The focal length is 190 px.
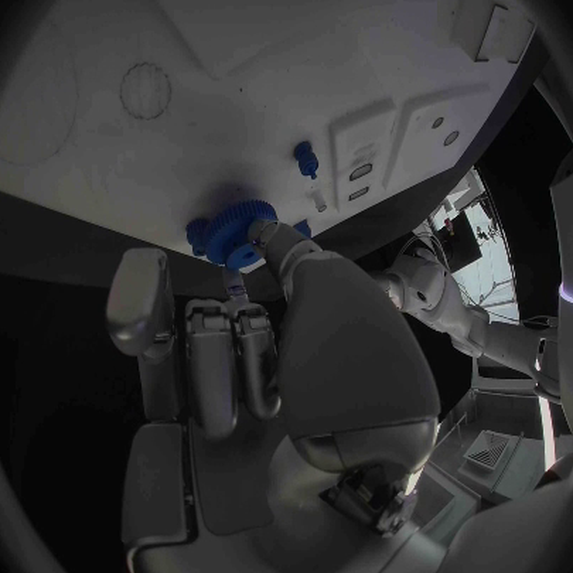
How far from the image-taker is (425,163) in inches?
7.37

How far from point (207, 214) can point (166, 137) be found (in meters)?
0.075

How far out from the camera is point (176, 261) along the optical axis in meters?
0.201

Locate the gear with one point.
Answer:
[232, 225]

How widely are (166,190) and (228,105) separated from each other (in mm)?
64

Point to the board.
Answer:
(304,41)

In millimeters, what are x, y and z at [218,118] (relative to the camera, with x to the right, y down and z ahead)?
(-36, -72, 83)

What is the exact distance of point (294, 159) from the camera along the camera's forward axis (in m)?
0.135

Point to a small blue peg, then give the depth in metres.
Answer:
(304, 157), 0.123 metres

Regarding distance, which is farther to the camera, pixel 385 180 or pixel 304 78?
pixel 385 180

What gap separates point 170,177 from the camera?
0.335 ft

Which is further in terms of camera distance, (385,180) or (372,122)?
(385,180)

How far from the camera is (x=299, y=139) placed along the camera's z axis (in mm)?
118

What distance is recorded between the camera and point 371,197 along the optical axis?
0.765 feet

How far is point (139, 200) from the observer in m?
0.103

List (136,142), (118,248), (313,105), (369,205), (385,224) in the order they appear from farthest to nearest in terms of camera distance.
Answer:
(385,224) → (369,205) → (118,248) → (313,105) → (136,142)

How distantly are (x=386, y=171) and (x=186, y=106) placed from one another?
0.200m

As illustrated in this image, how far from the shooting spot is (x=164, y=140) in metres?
0.079

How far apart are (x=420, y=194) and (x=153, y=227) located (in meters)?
0.423

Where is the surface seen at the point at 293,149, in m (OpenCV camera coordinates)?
(0.005, -0.079, 0.125)
